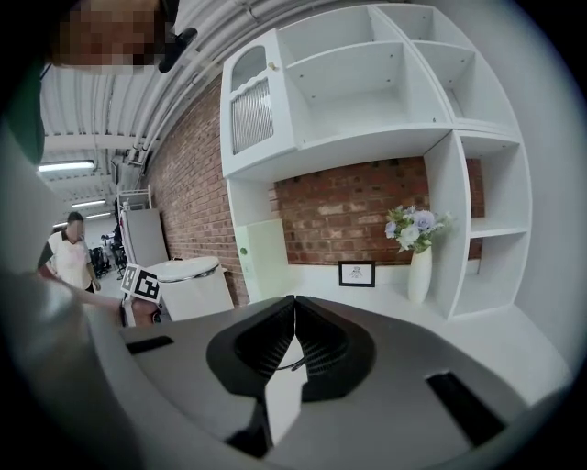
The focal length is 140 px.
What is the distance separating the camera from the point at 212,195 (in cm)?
104.3

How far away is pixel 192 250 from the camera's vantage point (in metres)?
1.40

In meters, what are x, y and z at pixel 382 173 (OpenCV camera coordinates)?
(0.386, -0.247, 0.528)

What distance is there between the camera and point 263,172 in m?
0.51

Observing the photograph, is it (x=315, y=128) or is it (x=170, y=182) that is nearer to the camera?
(x=315, y=128)

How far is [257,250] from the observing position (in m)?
0.50

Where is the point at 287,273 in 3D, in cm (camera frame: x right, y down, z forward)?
(-3.5, 22.4, 70.6)

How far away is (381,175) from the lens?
53.1cm

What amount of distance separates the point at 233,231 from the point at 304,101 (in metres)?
0.91

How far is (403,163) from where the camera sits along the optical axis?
0.48m

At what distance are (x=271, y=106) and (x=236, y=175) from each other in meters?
0.27

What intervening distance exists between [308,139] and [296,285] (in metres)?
0.64

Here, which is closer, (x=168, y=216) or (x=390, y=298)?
(x=390, y=298)

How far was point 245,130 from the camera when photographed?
1.316 ft

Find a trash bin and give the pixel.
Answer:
(193, 285)

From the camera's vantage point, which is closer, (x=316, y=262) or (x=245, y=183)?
(x=245, y=183)

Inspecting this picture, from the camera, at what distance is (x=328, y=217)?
670 millimetres

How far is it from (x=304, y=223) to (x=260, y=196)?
0.27m
